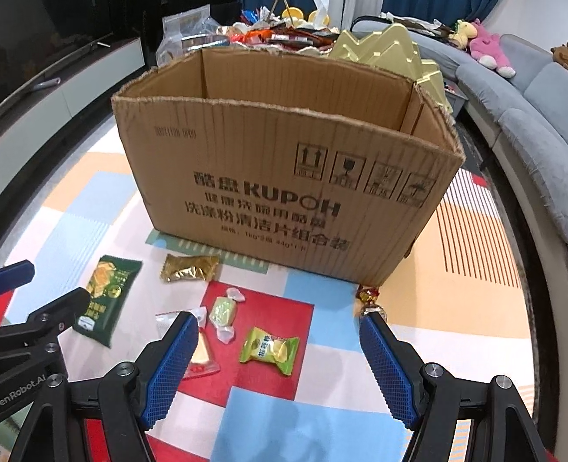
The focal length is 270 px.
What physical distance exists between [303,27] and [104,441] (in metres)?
0.773

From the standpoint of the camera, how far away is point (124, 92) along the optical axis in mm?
149

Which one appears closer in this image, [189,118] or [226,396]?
[189,118]

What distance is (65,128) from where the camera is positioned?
890 mm

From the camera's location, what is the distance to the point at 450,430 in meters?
0.046

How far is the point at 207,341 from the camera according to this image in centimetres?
19.3

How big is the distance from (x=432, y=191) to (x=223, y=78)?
0.236 meters

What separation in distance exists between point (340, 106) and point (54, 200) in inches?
15.78

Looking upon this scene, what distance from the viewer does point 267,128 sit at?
0.443ft

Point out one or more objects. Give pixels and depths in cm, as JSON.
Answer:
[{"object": "mat", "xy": [310, 442], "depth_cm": 15.2}, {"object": "cardboard box", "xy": [288, 185], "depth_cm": 16.3}, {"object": "green candy", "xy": [268, 348], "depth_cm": 18.4}]

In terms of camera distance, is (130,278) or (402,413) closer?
(402,413)

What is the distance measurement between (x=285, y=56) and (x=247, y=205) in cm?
15.8

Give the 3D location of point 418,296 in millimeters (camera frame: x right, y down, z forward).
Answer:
(130, 62, 231)

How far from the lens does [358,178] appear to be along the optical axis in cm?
14.4

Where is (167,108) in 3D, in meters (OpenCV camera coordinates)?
(-0.069, -0.073, 0.137)

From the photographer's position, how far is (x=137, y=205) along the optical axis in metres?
0.281

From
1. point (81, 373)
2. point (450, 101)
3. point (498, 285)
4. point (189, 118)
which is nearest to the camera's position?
point (189, 118)

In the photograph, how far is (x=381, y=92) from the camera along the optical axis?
0.224 metres
